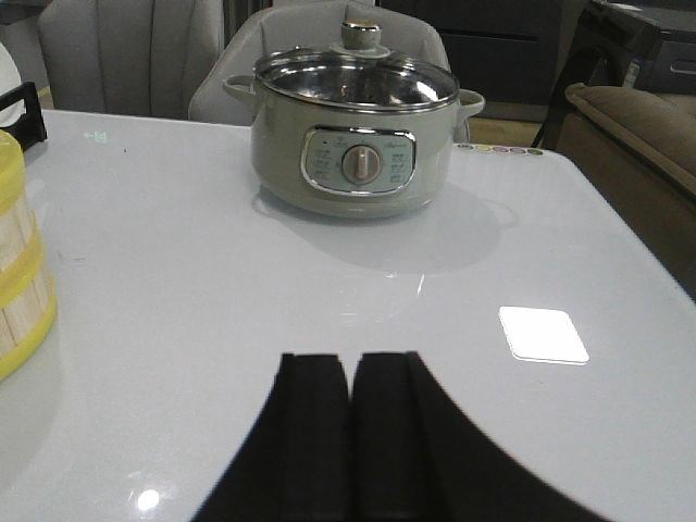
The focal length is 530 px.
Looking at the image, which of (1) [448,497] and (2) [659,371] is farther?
(2) [659,371]

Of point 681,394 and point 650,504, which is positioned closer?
point 650,504

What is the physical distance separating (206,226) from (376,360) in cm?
51.2

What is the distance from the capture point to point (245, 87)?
0.659 m

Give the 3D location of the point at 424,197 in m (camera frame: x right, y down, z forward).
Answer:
(0.094, -0.060, 0.626)

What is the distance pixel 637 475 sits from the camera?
369mm

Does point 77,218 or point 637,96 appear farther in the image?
point 637,96

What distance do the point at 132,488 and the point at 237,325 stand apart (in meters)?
0.156

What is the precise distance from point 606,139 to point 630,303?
1102 mm

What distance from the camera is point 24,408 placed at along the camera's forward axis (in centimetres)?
37.3

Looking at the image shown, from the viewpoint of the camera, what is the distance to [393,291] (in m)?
0.517

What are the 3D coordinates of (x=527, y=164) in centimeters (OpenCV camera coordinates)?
(28.6, -13.0, 83.7)

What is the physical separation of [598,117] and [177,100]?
3.807 ft

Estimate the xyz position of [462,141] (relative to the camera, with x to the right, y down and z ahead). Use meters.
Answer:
(0.203, -0.183, 0.920)

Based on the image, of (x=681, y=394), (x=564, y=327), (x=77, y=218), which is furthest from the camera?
(x=77, y=218)

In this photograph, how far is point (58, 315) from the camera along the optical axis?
0.454m

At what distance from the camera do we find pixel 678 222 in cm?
117.2

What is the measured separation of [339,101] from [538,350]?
0.303 meters

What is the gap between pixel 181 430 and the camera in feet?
1.205

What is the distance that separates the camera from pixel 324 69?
24.00 inches

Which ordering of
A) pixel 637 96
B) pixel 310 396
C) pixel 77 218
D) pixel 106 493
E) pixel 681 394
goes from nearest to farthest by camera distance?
1. pixel 310 396
2. pixel 106 493
3. pixel 681 394
4. pixel 77 218
5. pixel 637 96

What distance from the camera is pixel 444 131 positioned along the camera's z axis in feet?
1.976
